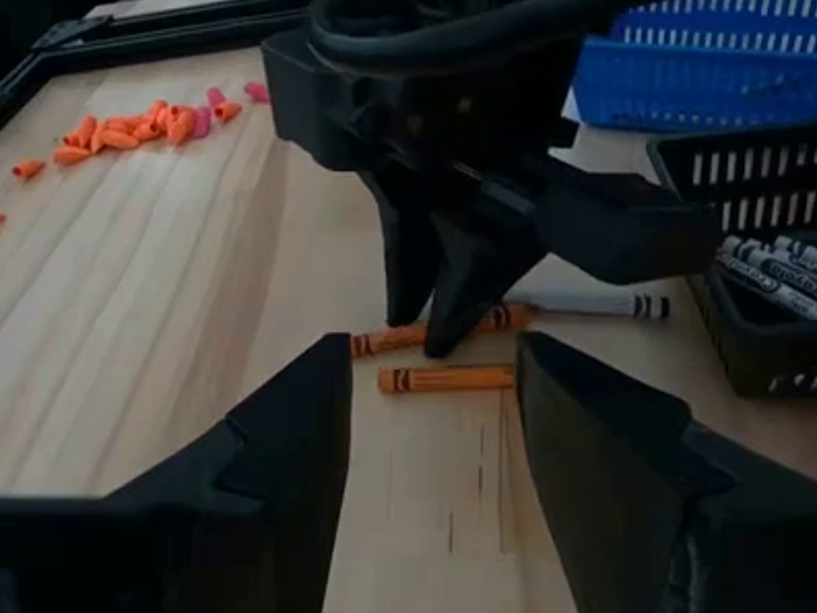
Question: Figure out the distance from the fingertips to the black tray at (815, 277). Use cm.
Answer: 22.3 centimetres

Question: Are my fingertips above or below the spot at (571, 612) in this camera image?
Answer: Above

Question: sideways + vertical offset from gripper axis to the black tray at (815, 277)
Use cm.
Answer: Right by 16.0 centimetres and down by 4.4 centimetres

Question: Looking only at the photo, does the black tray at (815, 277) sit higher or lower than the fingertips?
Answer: Higher

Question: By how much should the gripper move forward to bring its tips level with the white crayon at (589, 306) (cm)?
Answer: 16.5 centimetres

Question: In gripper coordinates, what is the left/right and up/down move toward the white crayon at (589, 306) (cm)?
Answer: Right by 7.6 centimetres and down by 6.4 centimetres

